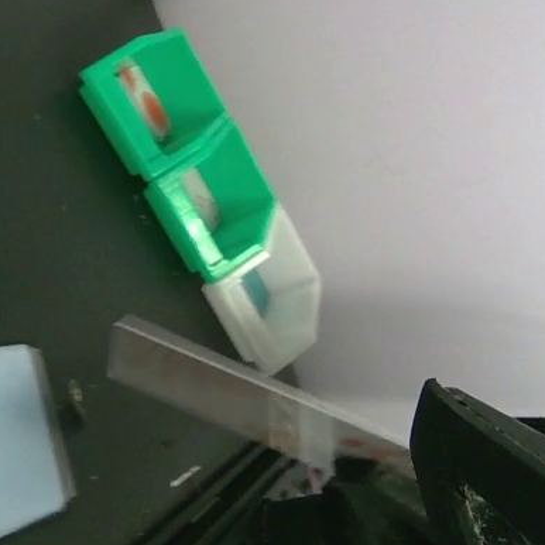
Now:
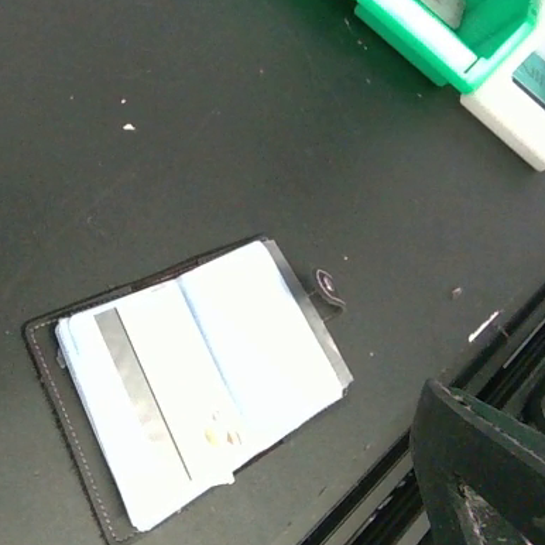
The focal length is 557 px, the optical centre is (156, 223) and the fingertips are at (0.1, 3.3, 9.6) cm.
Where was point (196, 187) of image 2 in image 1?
out of view
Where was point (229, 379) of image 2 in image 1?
out of view
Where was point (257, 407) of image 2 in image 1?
out of view
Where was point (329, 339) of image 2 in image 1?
[64, 452]
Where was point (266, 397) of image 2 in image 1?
out of view
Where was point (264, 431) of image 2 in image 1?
out of view
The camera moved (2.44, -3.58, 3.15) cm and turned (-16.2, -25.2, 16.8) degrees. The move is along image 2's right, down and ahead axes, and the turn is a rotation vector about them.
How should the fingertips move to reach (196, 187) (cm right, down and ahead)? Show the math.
In image 1: out of view, so can't triangulate
Estimated depth ≈ 32.5 cm
Right of the camera = (x - centre x) · depth / focal length = (196 - 156) · 32.5 / 557 = 2.3 cm
Down from the camera = (y - centre y) · depth / focal length = (187 - 223) · 32.5 / 557 = -2.1 cm
From the fingertips = (right, down, depth) - fingertips = (2.3, -2.1, 32.5) - (0.1, 3.3, 9.6) = (2.2, -5.4, 22.9) cm
Between the fingers? no
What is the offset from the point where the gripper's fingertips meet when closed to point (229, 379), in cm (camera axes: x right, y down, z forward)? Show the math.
In image 1: out of view, so can't triangulate
Estimated depth ≈ 27.4 cm
Right of the camera = (x - centre x) · depth / focal length = (229 - 156) · 27.4 / 557 = 3.6 cm
Down from the camera = (y - centre y) · depth / focal length = (379 - 223) · 27.4 / 557 = 7.7 cm
From the fingertips = (right, down, depth) - fingertips = (3.6, 7.7, 27.4) - (0.1, 3.3, 9.6) = (3.5, 4.4, 17.8) cm
Between the fingers? no
